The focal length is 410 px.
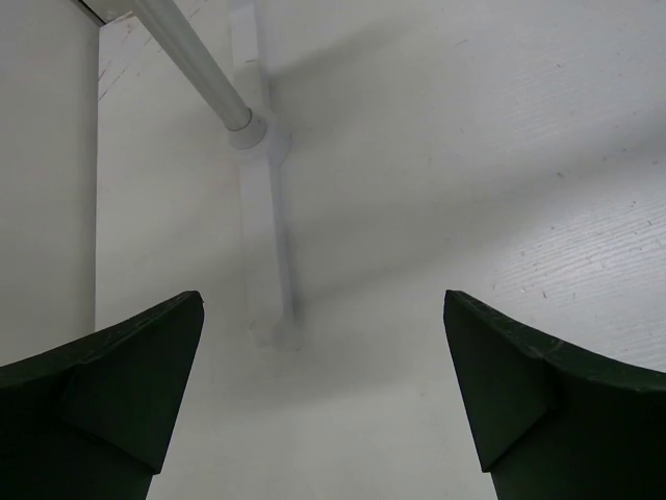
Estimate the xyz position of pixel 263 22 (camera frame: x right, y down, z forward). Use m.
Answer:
(-0.077, -0.249, 0.432)

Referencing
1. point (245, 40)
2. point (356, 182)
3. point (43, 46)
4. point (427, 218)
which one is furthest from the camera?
point (43, 46)

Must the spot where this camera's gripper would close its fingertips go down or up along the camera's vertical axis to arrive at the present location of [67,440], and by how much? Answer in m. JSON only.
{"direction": "down", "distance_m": 0.019}

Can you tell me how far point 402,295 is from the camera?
29.5 centimetres

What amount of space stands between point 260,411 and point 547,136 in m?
0.294

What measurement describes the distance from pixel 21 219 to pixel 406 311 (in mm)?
351

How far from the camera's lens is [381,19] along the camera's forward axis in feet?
1.249

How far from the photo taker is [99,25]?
1.797 ft

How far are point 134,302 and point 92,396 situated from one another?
321 millimetres

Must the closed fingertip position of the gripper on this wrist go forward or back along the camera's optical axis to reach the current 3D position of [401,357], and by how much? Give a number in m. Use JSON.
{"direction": "forward", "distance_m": 0.133}

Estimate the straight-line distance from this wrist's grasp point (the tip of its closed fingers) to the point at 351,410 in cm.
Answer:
16.2

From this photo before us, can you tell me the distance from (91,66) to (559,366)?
632 millimetres

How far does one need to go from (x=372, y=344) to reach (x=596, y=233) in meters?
0.168

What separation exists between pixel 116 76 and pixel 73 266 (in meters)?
0.245

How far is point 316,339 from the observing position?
0.306m

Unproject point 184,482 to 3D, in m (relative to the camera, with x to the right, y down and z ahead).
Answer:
(-0.115, 0.172, 0.306)

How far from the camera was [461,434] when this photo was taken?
0.841ft

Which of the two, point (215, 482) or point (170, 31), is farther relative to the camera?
point (215, 482)

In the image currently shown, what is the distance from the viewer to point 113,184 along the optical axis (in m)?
0.434

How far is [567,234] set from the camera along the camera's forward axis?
272 millimetres

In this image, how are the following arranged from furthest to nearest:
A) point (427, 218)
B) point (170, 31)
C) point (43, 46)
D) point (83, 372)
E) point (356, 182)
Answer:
point (43, 46) → point (356, 182) → point (427, 218) → point (170, 31) → point (83, 372)

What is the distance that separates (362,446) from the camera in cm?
27.3

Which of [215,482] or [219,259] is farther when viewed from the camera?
[219,259]

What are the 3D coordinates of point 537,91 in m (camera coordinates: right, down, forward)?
(0.155, -0.126, 0.310)

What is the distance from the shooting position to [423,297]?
0.290m

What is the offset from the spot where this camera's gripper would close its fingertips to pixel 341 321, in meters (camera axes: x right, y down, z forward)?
(0.010, 0.032, 0.155)

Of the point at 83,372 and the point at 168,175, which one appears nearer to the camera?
the point at 83,372
